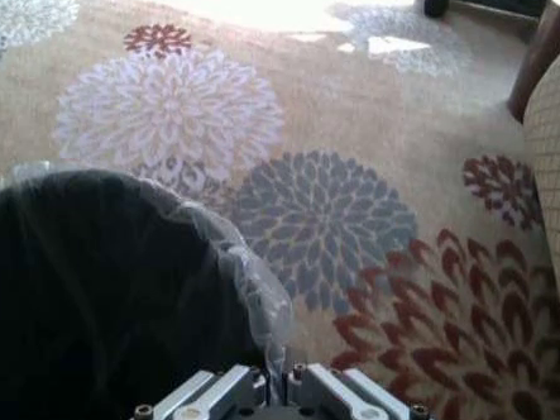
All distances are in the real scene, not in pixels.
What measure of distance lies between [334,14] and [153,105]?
80.9 centimetres

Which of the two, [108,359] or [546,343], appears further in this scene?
[546,343]

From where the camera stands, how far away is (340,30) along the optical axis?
57.49 inches

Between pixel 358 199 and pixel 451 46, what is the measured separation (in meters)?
0.818

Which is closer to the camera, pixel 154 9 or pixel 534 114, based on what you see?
pixel 534 114

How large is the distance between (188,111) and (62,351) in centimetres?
82.9

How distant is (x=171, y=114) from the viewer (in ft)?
3.314

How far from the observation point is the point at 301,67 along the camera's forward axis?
1.246 m

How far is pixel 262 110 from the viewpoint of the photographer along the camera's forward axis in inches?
41.93

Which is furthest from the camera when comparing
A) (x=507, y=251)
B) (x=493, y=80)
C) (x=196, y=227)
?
(x=493, y=80)

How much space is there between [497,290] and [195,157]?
620mm

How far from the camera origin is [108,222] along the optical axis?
227 mm

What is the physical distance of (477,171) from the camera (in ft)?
3.232

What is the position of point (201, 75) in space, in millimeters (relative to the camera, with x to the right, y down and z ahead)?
(-222, -284, 1156)

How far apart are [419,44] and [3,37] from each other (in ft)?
4.372

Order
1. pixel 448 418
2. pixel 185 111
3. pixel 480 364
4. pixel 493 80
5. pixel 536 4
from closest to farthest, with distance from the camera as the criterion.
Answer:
pixel 448 418 → pixel 480 364 → pixel 185 111 → pixel 493 80 → pixel 536 4

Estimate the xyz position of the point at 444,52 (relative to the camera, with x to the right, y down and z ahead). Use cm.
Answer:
(53.8, -38.8, 141.7)

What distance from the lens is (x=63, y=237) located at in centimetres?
22.5

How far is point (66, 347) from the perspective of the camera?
9.40 inches

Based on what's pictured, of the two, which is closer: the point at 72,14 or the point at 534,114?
the point at 534,114

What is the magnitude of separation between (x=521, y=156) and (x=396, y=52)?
48.8 centimetres

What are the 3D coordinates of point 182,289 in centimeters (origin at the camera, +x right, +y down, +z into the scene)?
(-5.5, 3.3, 22.8)

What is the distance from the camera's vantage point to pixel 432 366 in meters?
0.639
